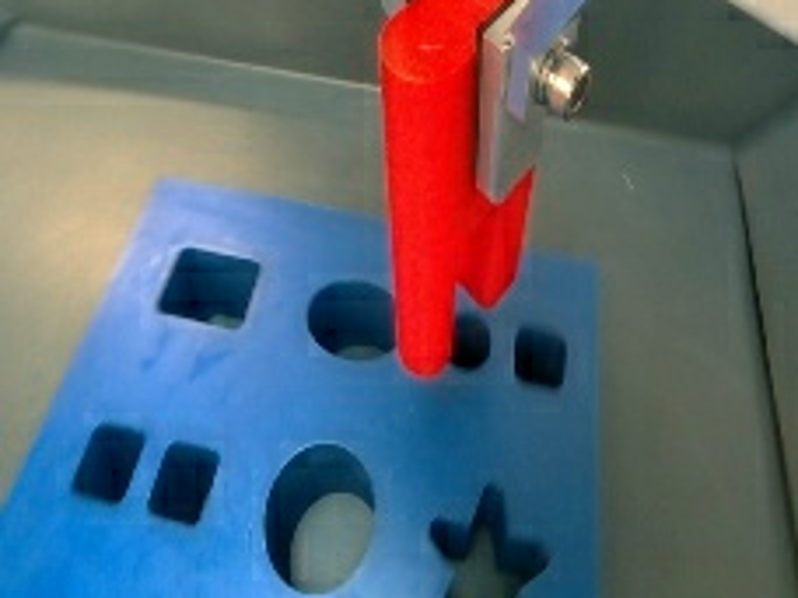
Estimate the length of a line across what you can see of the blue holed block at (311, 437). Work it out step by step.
True size ≈ 22.9 cm
Edges: (40, 437), (596, 437)
Size in the image = 596 − 40 = 556 px
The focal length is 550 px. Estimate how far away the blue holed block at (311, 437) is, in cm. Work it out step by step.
Distance from the camera = focal length × true size / size in the image = 550 × 22.9 / 556 = 22.7 cm
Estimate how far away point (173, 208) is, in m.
0.275
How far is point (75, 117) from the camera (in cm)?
36.9
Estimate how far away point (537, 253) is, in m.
0.269
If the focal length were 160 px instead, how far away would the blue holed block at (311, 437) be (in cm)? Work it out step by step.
Distance from the camera = focal length × true size / size in the image = 160 × 22.9 / 556 = 6.6 cm
